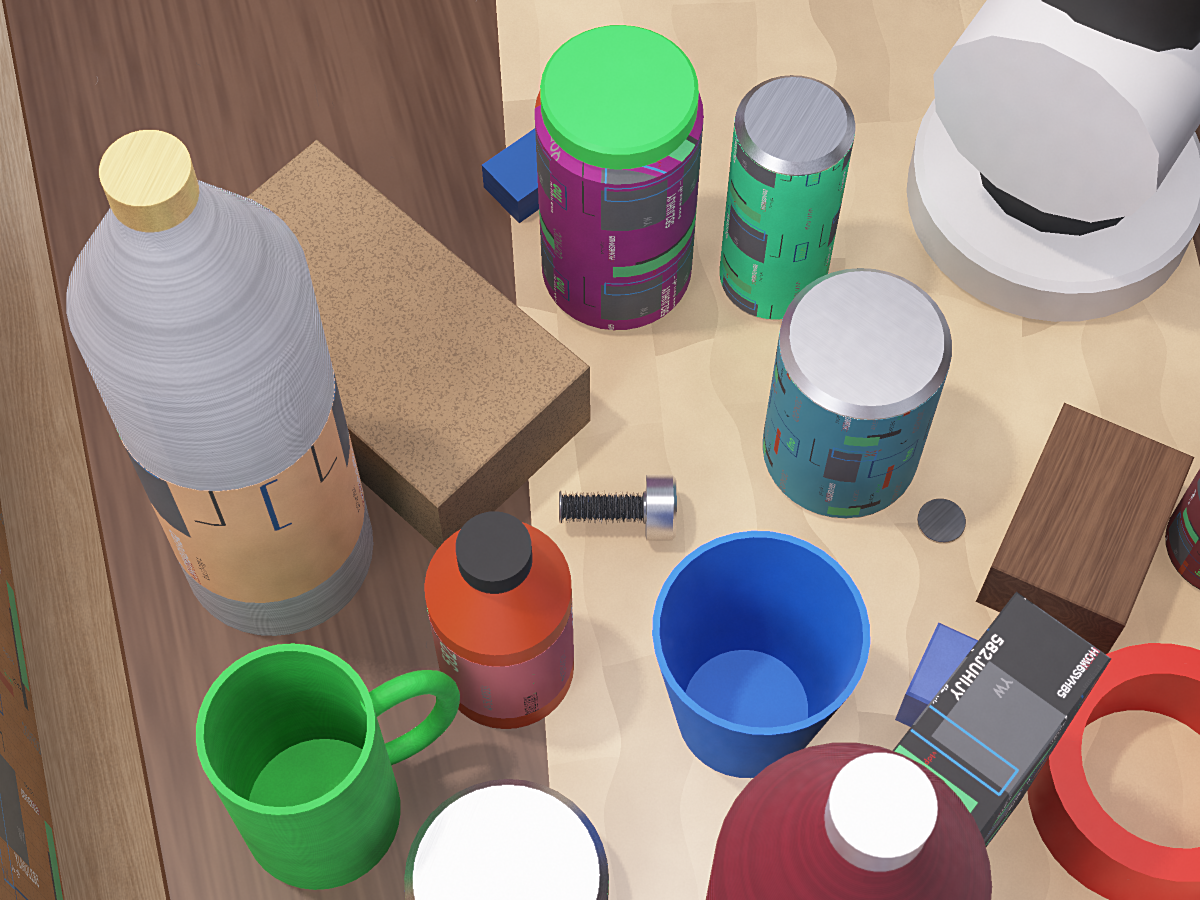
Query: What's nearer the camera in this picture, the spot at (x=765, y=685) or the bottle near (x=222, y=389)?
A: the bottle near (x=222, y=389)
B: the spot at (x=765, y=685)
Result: A
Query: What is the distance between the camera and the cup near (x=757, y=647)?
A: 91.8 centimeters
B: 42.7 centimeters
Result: A
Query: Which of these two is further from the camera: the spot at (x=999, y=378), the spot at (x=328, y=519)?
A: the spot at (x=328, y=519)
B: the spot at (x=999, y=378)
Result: B
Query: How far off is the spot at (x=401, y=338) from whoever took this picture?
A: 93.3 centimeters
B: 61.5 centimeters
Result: A
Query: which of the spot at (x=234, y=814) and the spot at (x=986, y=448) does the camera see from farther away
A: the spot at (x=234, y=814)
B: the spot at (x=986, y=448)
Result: B
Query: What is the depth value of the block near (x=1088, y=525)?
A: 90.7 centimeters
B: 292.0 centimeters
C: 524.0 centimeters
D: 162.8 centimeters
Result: A
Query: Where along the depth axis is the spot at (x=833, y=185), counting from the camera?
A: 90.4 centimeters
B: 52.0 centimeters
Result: A
